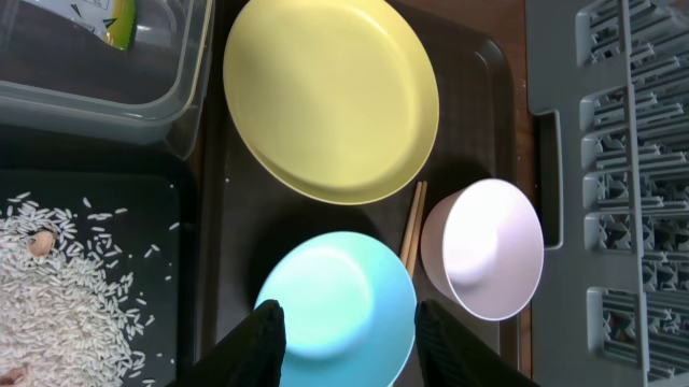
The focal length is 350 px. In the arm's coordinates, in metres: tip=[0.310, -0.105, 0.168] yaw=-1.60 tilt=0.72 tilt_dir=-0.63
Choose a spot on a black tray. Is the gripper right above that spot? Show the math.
Black tray: at (62, 167)
Spot straight below the gripper: (237, 266)
Offset right in the picture ≈ -0.104 m
Offset up in the picture ≈ 0.062 m
Picture right, in the arm's axes = (cos(yaw), sin(yaw)) = (cos(-1.60), sin(-1.60)) = (-0.029, -1.000)
Picture up, in the arm's axes = (-sin(yaw), cos(yaw)) = (1.000, -0.029)
Move = offset right * picture right + offset up * picture up = -0.104 * (-0.029, -1.000) + 0.062 * (1.000, -0.029) = (0.065, 0.102) m
Goal = tip + move = (0.310, -0.105) + (0.065, 0.102) = (0.375, -0.003) m
Length of the move = sqrt(0.065^2 + 0.102^2) = 0.121 m
Lined up (within 0.02 m)? 0.121 >= 0.02, so no
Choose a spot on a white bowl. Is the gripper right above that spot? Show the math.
White bowl: at (481, 237)
Spot straight below the gripper: (237, 266)
Offset right in the picture ≈ 0.230 m
Offset up in the picture ≈ 0.022 m
Picture right, in the arm's axes = (cos(yaw), sin(yaw)) = (cos(-1.60), sin(-1.60)) = (-0.029, -1.000)
Picture up, in the arm's axes = (-sin(yaw), cos(yaw)) = (1.000, -0.029)
Move = offset right * picture right + offset up * picture up = 0.230 * (-0.029, -1.000) + 0.022 * (1.000, -0.029) = (0.015, -0.231) m
Goal = tip + move = (0.310, -0.105) + (0.015, -0.231) = (0.325, -0.336) m
Length of the move = sqrt(0.015^2 + (-0.231)^2) = 0.231 m
Lined up (within 0.02 m)? 0.231 >= 0.02, so no
